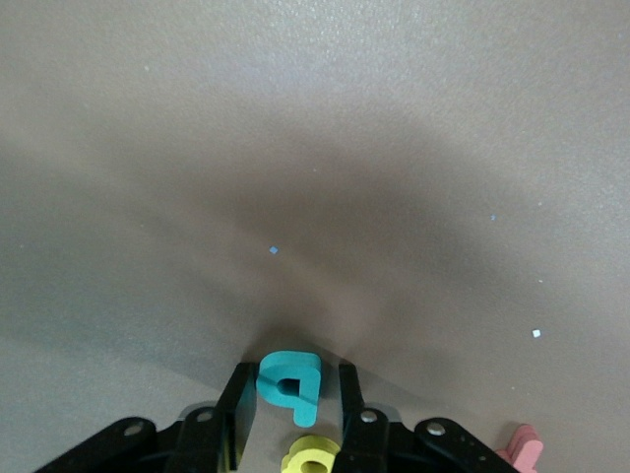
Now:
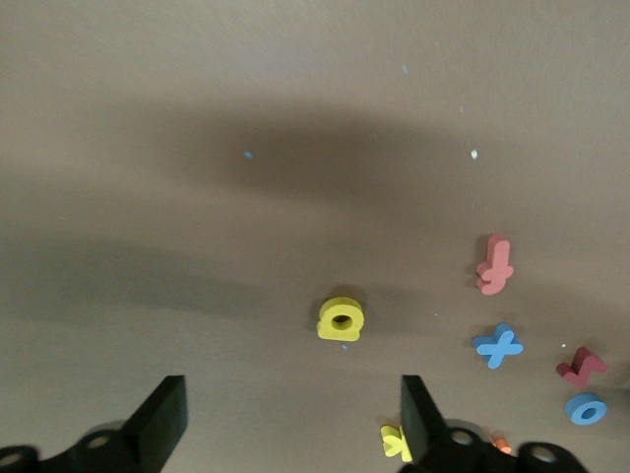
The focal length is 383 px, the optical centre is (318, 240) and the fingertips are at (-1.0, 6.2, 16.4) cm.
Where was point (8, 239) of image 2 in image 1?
out of view
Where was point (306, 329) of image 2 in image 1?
[269, 458]
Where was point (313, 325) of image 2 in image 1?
[279, 456]
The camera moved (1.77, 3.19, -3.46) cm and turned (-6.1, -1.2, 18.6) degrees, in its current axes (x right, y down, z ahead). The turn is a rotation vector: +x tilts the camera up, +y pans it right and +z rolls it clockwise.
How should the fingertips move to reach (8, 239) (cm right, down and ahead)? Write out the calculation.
In image 1: out of view, so can't triangulate
Estimated depth ≈ 17.8 cm
Right of the camera ≈ -14.6 cm
Down from the camera ≈ 0.0 cm
From the fingertips = (right, down, depth) - fingertips = (-14.6, 0.0, 17.8) - (-1.0, 6.2, 16.4) = (-13.6, -6.2, 1.4) cm
Is that point where the fingertips would close? no
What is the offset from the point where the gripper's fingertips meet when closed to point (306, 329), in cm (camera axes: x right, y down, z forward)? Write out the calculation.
In image 1: (269, 458)
Lens distortion: small
With the camera's turn undone = (269, 458) rotated by (6.1, 1.2, -18.6) degrees = (341, 410)
Parallax in y = 410 - 329 = 81 px
Pixels from centre = 410 - 240 = 170 px
Depth = (focal length × move down - pixels from centre × move ahead) / parallax = (383 × 3.19 - 170 × (-3.46)) / 81 = (1221.77 - (-588.2)) / 81 = 1809.97 / 81 = 22.3 cm
Right of the camera = (x - centre x) × depth / focal length = (306 - 318) × 22.3 / 383 = -0.7 cm
Down from the camera = (y - centre y) × depth / focal length = (329 - 240) × 22.3 / 383 = 5.2 cm
From the fingertips = (right, down, depth) - fingertips = (-0.7, 5.2, 22.3) - (-1.0, 6.2, 16.4) = (0.3, -1.0, 5.9) cm
Is that point where the fingertips would close? no
